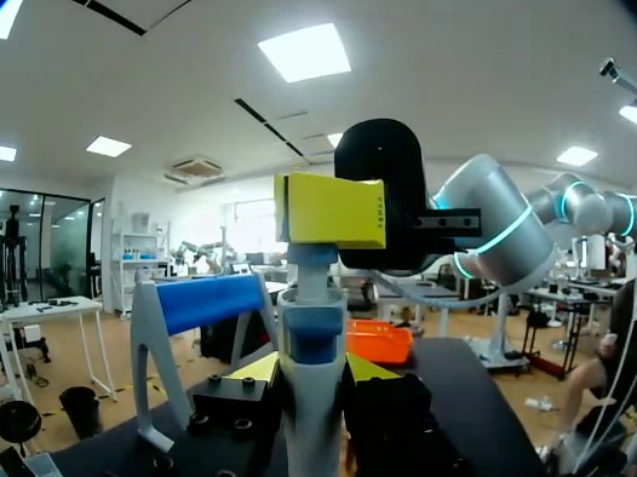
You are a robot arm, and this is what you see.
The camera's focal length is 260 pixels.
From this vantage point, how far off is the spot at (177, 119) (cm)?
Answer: 243.9cm.
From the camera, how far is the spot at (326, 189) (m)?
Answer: 0.080m.
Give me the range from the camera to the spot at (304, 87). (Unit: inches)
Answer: 85.6in.
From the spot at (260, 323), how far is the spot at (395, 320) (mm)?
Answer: 2717mm.
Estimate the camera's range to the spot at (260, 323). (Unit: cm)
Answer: 145.0cm.
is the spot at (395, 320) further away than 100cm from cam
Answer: Yes.
